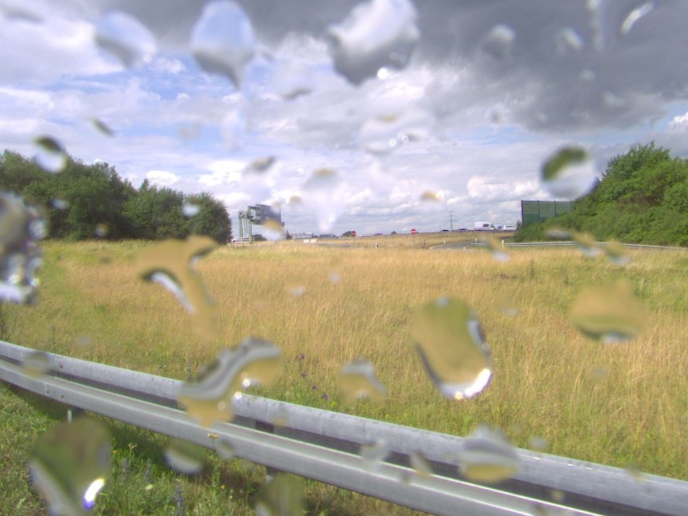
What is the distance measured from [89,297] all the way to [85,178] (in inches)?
2278

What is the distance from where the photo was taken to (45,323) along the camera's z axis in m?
11.3

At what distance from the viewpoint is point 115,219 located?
71.1 metres

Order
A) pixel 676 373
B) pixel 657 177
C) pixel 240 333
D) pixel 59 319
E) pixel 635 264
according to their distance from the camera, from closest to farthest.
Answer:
pixel 676 373, pixel 240 333, pixel 59 319, pixel 635 264, pixel 657 177

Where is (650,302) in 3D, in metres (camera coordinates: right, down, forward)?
(9.48, 1.34, 18.42)

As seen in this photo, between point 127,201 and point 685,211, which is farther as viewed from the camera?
point 127,201

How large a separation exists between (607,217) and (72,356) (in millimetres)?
65428

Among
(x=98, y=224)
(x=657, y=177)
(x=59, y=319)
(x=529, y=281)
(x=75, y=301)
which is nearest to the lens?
(x=59, y=319)

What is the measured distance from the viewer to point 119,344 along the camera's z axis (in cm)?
896

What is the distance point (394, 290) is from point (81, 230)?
5710 cm

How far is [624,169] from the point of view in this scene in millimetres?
68052

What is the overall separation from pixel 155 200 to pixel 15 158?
16826 mm

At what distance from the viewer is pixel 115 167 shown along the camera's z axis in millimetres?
75846

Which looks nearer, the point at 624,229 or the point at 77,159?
the point at 624,229

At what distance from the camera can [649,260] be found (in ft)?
102

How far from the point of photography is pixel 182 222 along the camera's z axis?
7685 centimetres

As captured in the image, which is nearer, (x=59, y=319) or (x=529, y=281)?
(x=59, y=319)

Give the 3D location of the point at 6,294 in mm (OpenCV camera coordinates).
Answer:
(-9397, 976, 16115)

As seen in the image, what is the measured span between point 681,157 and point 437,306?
58543 mm

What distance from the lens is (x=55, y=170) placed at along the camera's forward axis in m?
69.4

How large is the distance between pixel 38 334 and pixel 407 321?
23.7 ft

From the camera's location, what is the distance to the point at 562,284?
22089mm

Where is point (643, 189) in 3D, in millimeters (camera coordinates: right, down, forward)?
(31313, -6898, 62102)
